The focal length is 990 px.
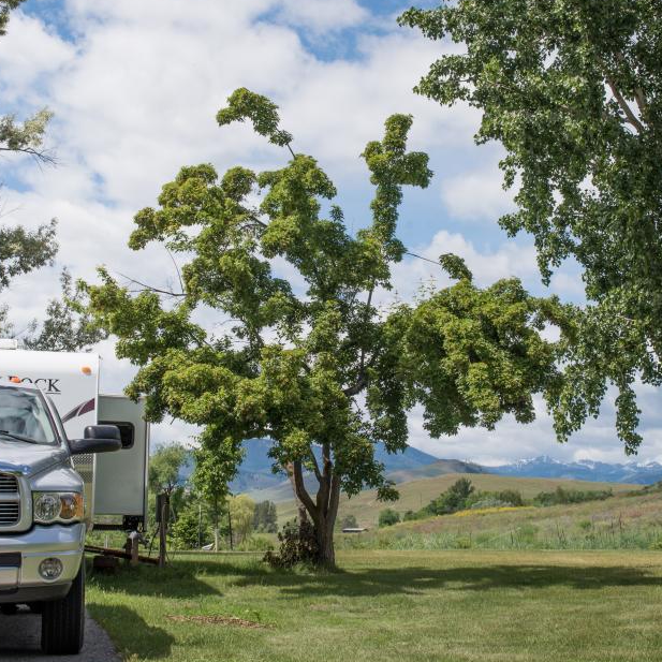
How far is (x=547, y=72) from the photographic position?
60.1 ft

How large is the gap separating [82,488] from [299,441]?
11.4 m

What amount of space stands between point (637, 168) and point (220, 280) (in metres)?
9.73

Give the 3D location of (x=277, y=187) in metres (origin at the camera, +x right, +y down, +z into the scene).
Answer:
(-1.27, -3.40, 23.37)

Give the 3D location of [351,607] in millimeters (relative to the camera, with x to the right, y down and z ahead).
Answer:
(318, 4404, 16140)

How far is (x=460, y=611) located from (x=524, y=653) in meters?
5.25

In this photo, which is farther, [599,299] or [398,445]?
[398,445]

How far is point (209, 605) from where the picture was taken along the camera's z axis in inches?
570

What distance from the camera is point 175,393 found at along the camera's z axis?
19.9m

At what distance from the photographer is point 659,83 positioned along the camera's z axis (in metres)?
19.2

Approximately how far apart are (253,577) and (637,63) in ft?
43.5

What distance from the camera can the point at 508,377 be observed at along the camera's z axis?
20568 millimetres

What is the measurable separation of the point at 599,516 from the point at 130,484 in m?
35.2

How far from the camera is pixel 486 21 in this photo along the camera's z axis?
63.2 feet

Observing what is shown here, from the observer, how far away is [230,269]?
72.0 ft

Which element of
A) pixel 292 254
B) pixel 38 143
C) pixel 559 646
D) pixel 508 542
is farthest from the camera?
pixel 508 542

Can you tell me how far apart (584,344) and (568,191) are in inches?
120

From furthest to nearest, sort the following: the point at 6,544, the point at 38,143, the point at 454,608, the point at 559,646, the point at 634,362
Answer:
the point at 38,143 > the point at 634,362 > the point at 454,608 > the point at 559,646 > the point at 6,544

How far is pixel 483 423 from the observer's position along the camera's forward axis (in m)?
21.8

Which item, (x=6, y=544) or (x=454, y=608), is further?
(x=454, y=608)

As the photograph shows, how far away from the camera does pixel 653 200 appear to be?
18.5 m

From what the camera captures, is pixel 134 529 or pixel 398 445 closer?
pixel 134 529

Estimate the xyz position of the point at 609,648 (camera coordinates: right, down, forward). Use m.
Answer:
(2.92, 3.32, 10.74)
